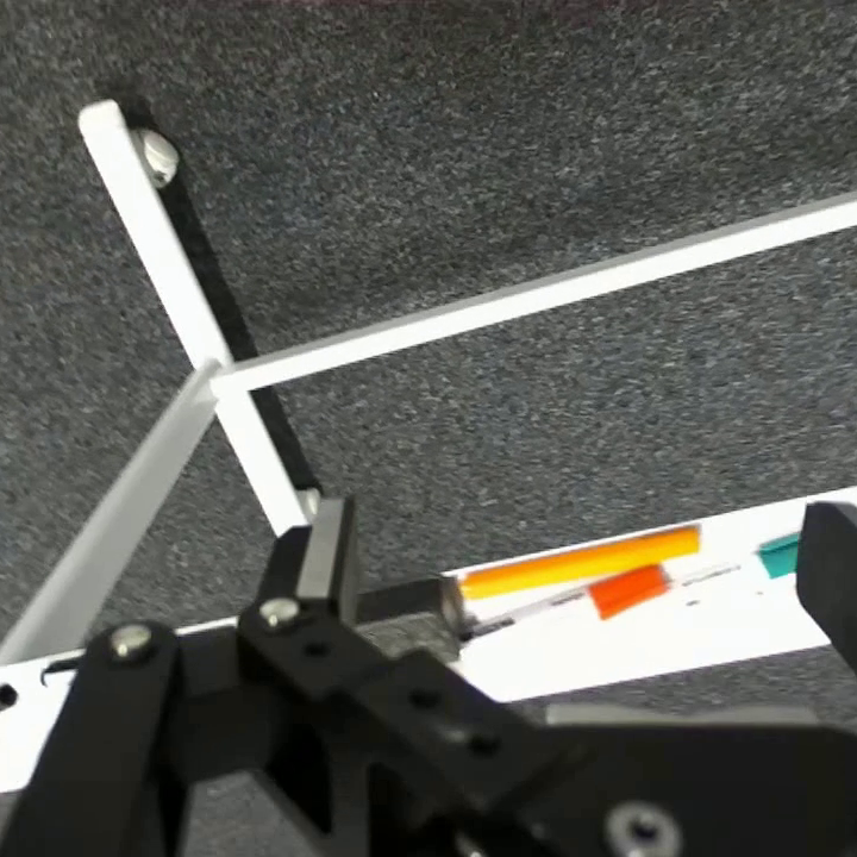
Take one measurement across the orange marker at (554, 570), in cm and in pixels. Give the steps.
Physical size ≈ 13.8 cm
Endpoints: (461, 590), (698, 540)
Apparent size = √((698 - 461)² + (590 - 540)²) = 242 px
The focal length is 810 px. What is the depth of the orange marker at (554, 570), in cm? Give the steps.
Distance from the camera = focal length × physical size / apparent size = 810 × 13.8 / 242 = 46.2 cm
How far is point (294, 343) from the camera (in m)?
1.281
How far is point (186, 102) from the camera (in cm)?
111.7
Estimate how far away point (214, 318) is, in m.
1.171
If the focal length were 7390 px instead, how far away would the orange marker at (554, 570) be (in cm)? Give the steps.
Distance from the camera = focal length × physical size / apparent size = 7390 × 13.8 / 242 = 421.4 cm
